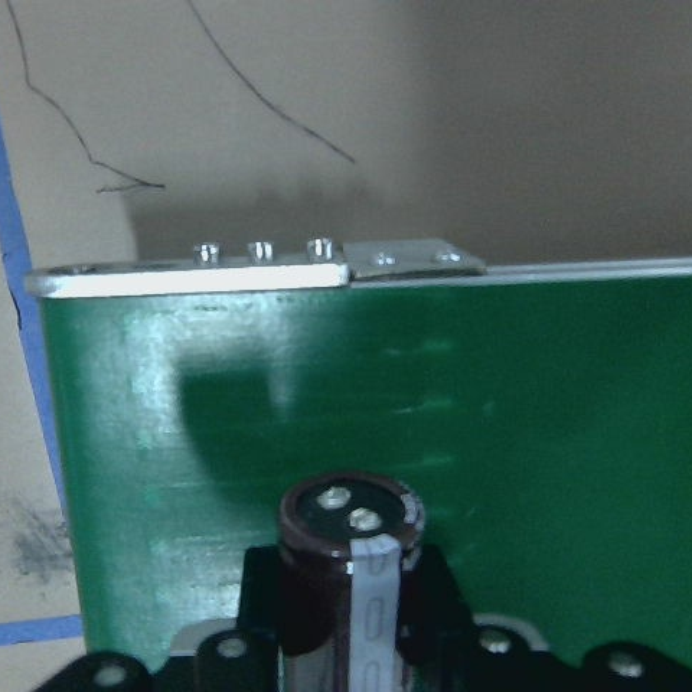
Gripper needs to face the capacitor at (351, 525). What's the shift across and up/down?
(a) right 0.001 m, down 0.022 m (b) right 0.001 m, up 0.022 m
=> b
